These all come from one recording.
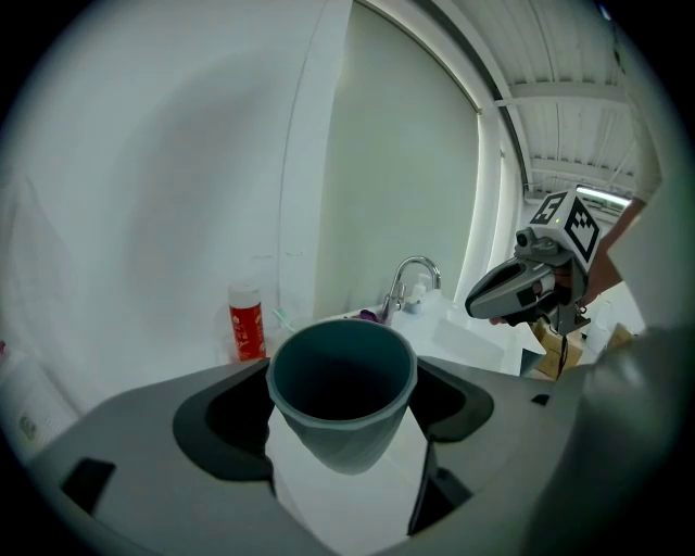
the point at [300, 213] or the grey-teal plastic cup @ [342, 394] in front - the grey-teal plastic cup @ [342, 394]
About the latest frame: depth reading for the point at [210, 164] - 0.23 m
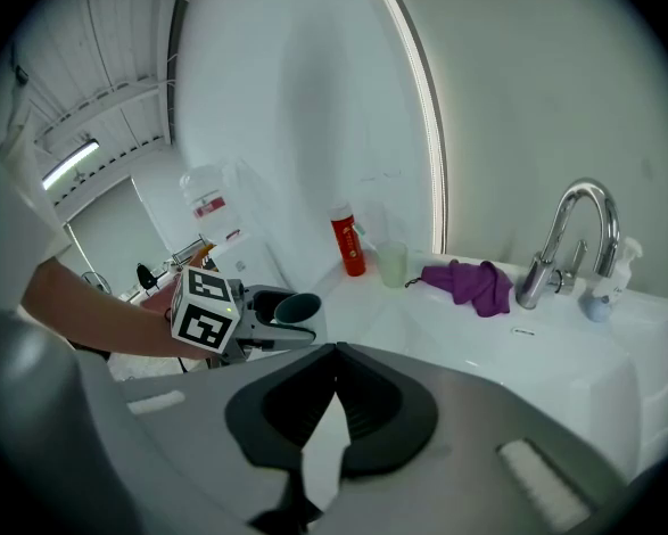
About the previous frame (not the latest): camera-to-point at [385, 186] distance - 0.63 m
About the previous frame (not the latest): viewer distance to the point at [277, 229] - 0.34 m
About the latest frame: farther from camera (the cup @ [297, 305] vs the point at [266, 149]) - the point at [266, 149]
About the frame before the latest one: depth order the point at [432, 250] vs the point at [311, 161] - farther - the point at [432, 250]
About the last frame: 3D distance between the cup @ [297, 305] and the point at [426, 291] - 0.28 m
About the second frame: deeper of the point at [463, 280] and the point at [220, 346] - the point at [463, 280]
